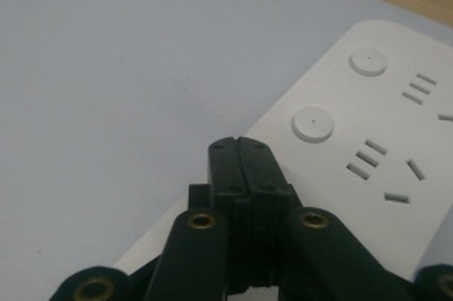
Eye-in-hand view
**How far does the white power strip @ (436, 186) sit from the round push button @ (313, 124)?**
0.04 m

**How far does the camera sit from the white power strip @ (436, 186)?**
0.11 m

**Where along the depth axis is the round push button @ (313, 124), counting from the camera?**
0.12 m

